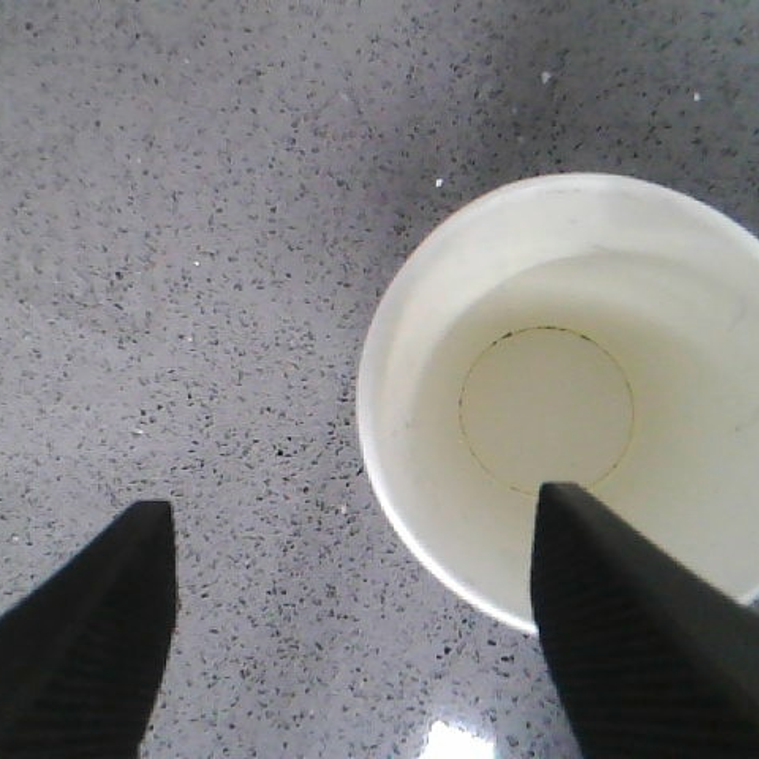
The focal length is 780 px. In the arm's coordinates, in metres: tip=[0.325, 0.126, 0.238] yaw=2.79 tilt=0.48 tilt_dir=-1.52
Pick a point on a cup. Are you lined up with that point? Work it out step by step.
Cup: at (566, 364)
Where the gripper would land: (383, 509)
Offset right in the image ≈ 0.046 m
Offset up in the image ≈ 0.033 m
Image right, in the arm's axes = (cos(yaw), sin(yaw)) = (cos(2.79), sin(2.79)) = (-0.939, 0.344)
Image up, in the arm's axes = (-sin(yaw), cos(yaw)) = (-0.344, -0.939)
Move = offset right × image right + offset up × image up = 0.046 × (-0.939, 0.344) + 0.033 × (-0.344, -0.939) = (-0.055, -0.015) m
New position = tip + move = (0.325, 0.126) + (-0.055, -0.015) = (0.270, 0.111) m
Length of the move = √((-0.055)² + (-0.015)²) = 0.057 m
Lined up (within 0.02 m)? 0.057 ≥ 0.02, so no
